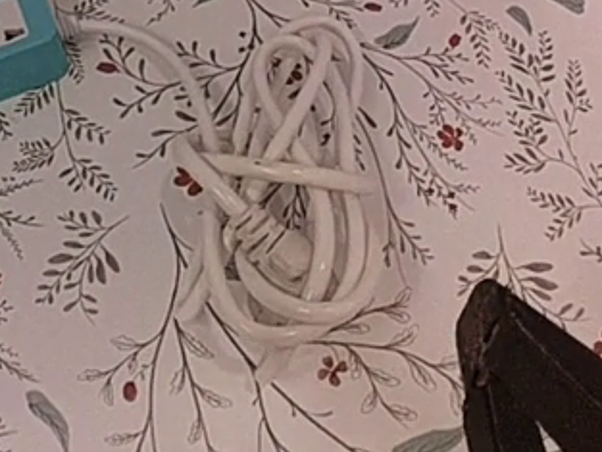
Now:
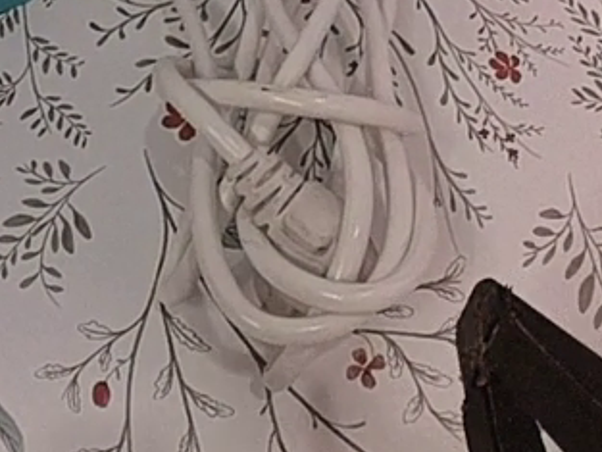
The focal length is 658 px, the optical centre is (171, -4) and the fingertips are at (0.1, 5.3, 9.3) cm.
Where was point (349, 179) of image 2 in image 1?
[318, 228]
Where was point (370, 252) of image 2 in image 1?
[332, 281]
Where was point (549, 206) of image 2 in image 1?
[480, 249]
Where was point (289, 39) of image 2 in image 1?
[275, 121]
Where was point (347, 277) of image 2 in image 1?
[315, 298]
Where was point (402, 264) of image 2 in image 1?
[356, 289]
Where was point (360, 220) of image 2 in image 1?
[325, 258]
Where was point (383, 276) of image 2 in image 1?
[341, 297]
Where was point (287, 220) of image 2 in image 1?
[273, 257]
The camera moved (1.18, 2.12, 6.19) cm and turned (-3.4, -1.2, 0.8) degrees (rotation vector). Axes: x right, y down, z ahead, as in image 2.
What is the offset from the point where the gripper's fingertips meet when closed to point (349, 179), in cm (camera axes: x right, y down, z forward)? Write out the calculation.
Same point in image 1: (318, 228)
Lens distortion: too large to triangulate
Depth ≈ 15.7 cm
Right of the camera ≈ 4.5 cm
Down from the camera ≈ 4.6 cm
From the fingertips = (right, down, depth) - fingertips = (4.5, 4.6, 15.7) - (0.1, 5.3, 9.3) = (4.4, -0.7, 6.4) cm
Would the fingertips close on that exact spot? no
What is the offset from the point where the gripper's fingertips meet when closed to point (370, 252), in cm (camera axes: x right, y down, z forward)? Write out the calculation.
Same point in image 1: (332, 281)
Lens distortion: too large to triangulate
Depth ≈ 15.2 cm
Right of the camera ≈ 5.0 cm
Down from the camera ≈ 6.5 cm
From the fingertips = (right, down, depth) - fingertips = (5.0, 6.5, 15.2) - (0.1, 5.3, 9.3) = (4.9, 1.2, 5.9) cm
Would the fingertips close on that exact spot? no
